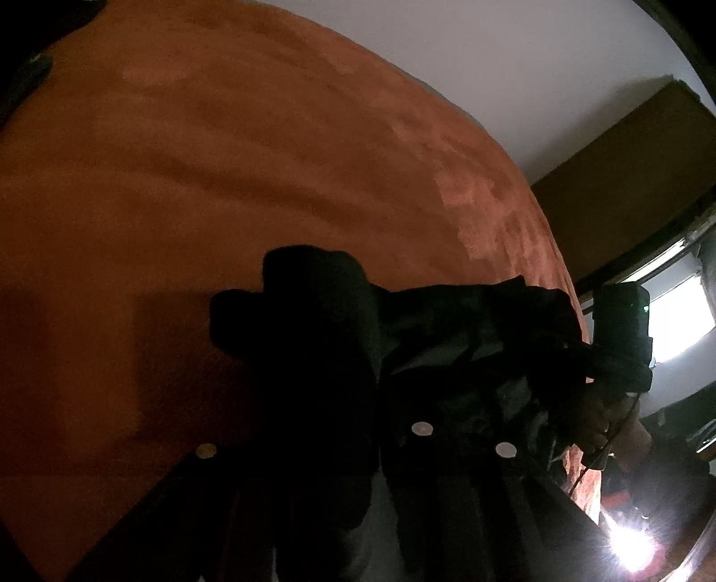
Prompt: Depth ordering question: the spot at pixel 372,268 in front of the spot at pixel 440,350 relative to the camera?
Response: No

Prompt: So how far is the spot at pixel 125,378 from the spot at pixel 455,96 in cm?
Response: 100.6 cm

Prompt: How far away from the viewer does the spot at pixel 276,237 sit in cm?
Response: 15.2 cm

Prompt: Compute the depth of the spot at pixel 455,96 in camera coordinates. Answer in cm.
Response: 67.0 cm

